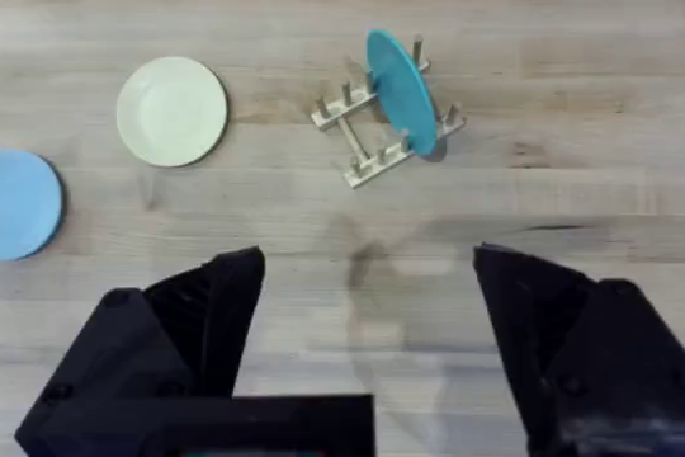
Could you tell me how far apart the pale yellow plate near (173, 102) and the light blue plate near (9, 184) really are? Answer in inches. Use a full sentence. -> The straight-line distance between the pale yellow plate near (173, 102) and the light blue plate near (9, 184) is 7.5 inches.
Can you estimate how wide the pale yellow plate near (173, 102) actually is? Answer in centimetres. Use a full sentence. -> Side to side, the width of the pale yellow plate near (173, 102) is about 11.4 centimetres.
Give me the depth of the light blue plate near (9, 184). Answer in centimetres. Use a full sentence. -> The light blue plate near (9, 184) lies at roughly 48.0 centimetres from the camera.
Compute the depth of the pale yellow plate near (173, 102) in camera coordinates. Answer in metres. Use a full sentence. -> The estimated depth of the pale yellow plate near (173, 102) from the camera is 0.477 metres.
